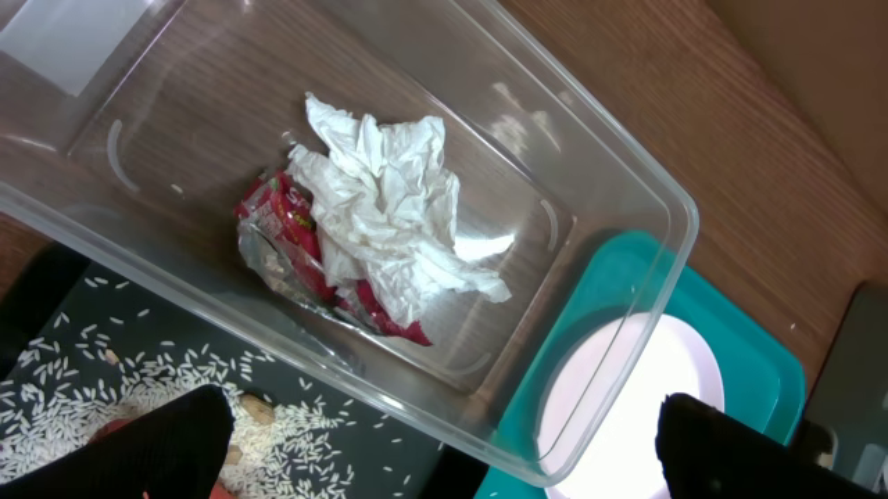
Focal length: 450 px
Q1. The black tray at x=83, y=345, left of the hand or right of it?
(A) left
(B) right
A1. A

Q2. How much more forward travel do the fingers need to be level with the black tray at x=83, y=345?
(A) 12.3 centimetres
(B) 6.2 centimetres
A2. A

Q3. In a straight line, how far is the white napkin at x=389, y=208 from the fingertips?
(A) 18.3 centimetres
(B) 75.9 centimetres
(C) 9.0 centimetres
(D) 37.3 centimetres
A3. A

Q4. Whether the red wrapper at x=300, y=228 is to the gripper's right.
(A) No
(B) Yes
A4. A

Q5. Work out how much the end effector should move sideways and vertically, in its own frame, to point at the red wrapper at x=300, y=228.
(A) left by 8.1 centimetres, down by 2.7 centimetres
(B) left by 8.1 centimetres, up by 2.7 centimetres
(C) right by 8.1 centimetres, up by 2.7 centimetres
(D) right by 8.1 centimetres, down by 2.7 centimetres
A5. A

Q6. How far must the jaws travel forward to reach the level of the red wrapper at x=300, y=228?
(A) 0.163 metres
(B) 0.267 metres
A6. A

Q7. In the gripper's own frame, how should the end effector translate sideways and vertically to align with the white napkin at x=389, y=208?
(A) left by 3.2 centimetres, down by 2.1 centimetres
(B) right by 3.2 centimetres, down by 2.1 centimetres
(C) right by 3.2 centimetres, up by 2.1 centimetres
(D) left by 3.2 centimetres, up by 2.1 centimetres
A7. A

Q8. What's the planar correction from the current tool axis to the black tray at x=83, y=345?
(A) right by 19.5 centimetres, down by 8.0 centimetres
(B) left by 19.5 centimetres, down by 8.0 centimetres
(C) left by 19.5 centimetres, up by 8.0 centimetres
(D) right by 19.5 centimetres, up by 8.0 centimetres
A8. B

